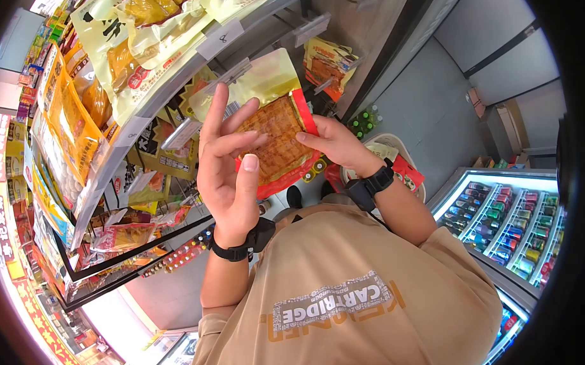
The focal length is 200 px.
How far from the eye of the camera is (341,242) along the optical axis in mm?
302

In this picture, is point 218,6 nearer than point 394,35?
Yes

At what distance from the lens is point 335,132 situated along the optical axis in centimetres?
33.8

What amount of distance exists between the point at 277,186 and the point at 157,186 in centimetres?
36.5

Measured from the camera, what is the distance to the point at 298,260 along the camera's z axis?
301 mm

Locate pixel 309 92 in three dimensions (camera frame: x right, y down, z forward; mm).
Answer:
(113, -535, 1088)

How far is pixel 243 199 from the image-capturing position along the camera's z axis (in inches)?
7.72

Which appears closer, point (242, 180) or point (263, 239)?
point (242, 180)

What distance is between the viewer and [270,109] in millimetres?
313

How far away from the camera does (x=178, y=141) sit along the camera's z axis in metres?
0.24

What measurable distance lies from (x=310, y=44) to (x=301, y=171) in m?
0.43

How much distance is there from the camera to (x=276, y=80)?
0.28 m

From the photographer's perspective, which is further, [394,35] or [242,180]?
[394,35]

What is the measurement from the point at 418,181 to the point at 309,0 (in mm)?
820

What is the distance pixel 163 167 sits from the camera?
0.41m

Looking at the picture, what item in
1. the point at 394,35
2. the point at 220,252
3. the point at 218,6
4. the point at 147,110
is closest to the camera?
the point at 218,6

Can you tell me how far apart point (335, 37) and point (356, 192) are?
1.792ft

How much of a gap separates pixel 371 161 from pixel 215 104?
278mm

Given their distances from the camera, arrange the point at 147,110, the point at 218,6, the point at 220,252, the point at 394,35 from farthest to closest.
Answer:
the point at 394,35 → the point at 220,252 → the point at 147,110 → the point at 218,6

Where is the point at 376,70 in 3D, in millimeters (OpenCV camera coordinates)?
(269, -334, 487)

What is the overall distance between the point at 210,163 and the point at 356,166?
0.842ft

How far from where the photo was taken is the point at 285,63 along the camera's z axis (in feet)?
0.88

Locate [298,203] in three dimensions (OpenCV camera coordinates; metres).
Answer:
(0.042, 0.157, 1.424)
